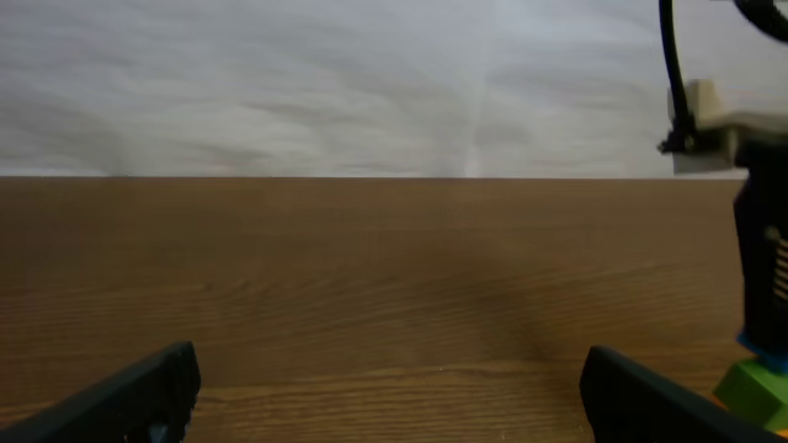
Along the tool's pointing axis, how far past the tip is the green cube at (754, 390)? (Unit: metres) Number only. 0.098
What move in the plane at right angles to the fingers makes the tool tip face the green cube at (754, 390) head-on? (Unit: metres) right 0.199, down 0.108
